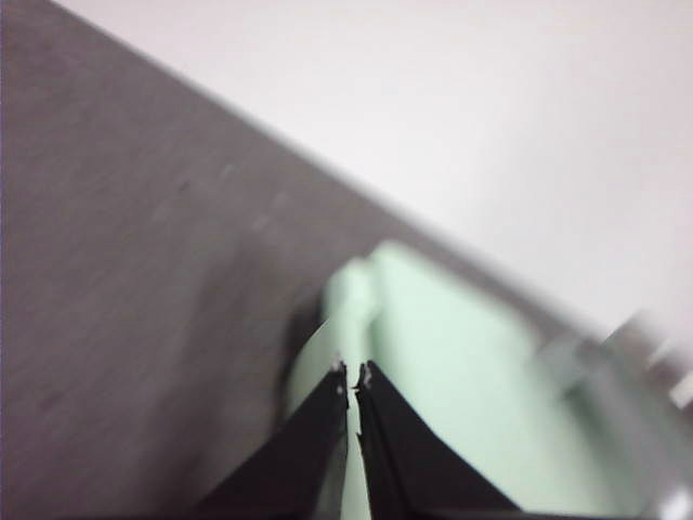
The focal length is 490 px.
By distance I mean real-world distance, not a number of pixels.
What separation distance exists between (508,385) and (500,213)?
1.744ft

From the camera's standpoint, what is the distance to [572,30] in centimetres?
66.4

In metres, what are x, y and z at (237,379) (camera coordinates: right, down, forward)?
(-0.072, 0.074, 0.305)

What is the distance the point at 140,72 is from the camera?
0.580 metres

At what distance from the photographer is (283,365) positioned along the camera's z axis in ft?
1.116

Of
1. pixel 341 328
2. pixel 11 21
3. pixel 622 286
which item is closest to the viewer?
pixel 341 328

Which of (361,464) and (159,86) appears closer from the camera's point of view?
(361,464)

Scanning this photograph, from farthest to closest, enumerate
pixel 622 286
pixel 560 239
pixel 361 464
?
pixel 622 286 > pixel 560 239 > pixel 361 464

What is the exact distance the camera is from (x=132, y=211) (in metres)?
0.368

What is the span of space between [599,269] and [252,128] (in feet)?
2.105

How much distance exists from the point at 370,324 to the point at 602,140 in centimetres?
62.1

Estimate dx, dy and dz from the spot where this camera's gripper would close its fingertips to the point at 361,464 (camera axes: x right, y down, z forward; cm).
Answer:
(0.2, 5.4, 8.0)

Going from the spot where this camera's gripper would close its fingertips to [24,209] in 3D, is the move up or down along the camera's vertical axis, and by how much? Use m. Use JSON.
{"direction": "up", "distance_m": 0.061}

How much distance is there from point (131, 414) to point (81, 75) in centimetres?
38.9

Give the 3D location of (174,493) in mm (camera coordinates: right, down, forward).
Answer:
(-83, 108, 229)

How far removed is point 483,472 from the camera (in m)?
0.226

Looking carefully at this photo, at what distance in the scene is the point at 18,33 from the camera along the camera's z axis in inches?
18.72

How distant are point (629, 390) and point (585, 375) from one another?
5.2 centimetres

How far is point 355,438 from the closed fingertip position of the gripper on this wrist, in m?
0.103

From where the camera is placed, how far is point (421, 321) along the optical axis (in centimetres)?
31.0

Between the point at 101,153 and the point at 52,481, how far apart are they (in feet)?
0.924

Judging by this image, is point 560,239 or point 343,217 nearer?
point 343,217

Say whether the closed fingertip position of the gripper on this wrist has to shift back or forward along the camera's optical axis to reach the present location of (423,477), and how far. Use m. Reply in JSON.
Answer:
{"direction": "back", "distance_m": 0.050}

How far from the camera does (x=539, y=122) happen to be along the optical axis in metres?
0.726

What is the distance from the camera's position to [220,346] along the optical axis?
318 millimetres

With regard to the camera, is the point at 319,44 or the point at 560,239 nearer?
the point at 319,44

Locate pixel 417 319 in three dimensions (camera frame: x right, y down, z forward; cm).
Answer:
(3.9, 3.7, 30.9)
